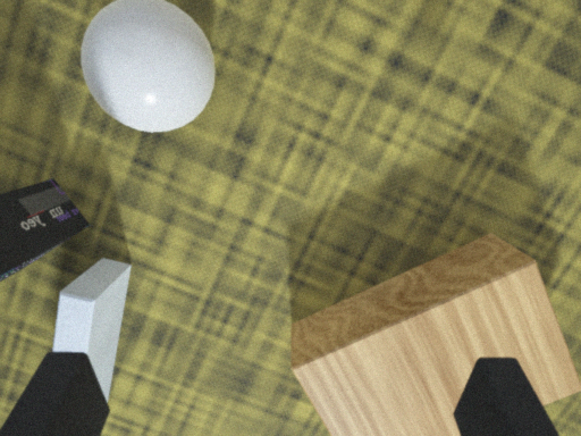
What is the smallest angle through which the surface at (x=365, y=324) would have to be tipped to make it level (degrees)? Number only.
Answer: 90
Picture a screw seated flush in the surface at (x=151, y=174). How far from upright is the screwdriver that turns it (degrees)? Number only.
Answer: 0
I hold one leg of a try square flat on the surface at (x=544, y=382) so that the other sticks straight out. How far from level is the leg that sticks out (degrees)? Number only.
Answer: 90
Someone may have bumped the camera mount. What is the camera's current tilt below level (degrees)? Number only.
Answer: 75
